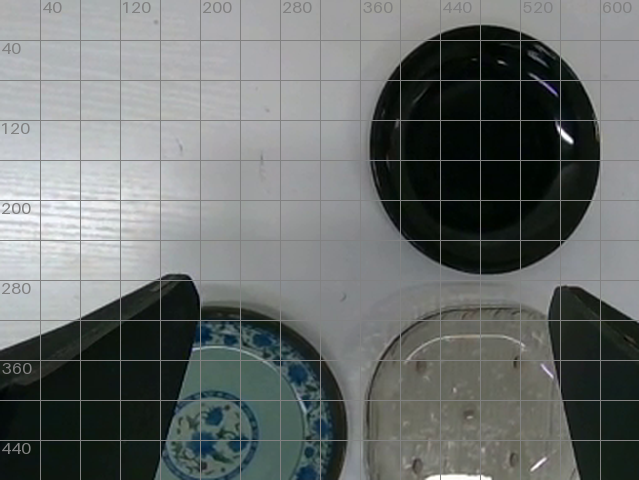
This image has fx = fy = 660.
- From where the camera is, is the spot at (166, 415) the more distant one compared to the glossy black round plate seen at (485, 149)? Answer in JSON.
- {"answer": false}
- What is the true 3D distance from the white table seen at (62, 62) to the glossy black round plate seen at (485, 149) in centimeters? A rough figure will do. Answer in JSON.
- {"answer_cm": 24}
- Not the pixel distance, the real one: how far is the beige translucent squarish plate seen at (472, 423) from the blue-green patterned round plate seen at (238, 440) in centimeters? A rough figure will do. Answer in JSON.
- {"answer_cm": 14}
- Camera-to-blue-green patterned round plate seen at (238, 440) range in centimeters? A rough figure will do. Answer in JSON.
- {"answer_cm": 39}
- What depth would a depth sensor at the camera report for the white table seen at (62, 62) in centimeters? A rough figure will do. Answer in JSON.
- {"answer_cm": 36}
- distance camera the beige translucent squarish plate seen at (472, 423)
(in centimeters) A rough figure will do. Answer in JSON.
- {"answer_cm": 41}
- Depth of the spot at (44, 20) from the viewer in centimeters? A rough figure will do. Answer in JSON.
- {"answer_cm": 36}
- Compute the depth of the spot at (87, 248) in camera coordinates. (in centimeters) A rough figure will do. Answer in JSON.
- {"answer_cm": 37}
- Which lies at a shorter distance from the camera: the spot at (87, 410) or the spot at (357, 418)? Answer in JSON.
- {"answer": "spot at (87, 410)"}
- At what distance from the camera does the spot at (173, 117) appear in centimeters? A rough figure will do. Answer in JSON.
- {"answer_cm": 37}
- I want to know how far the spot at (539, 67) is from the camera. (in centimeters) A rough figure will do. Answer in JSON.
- {"answer_cm": 39}
